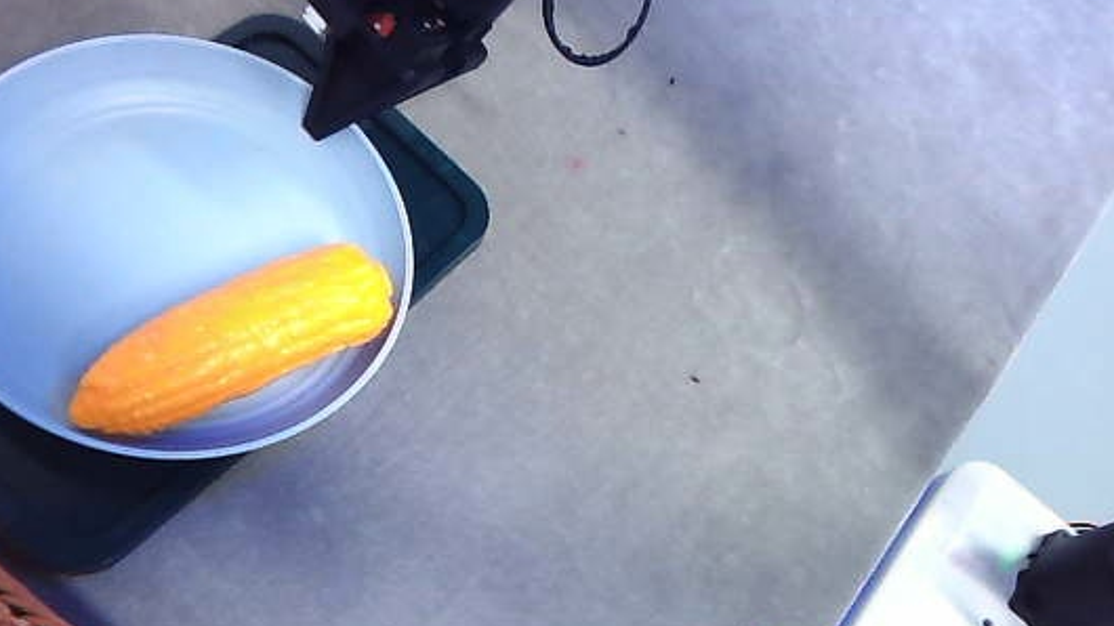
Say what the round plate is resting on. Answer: The plate is resting on a dark green, flat object with rounded corners.
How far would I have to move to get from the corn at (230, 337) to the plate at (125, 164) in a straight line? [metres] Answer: 0.121 meters
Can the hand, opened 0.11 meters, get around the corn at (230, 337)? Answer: yes
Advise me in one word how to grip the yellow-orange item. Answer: Gently
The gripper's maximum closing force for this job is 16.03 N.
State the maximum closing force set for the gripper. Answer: 16.03 N
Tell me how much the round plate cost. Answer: I can't tell the plate's price from a photo.
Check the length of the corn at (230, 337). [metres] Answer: 0.144 meters
